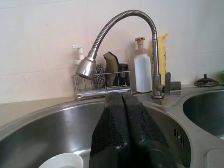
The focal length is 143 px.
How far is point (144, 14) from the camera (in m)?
0.372
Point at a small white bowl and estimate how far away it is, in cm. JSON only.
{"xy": [63, 161], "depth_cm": 37.2}
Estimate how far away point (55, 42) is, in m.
0.519
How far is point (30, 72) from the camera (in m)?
0.540
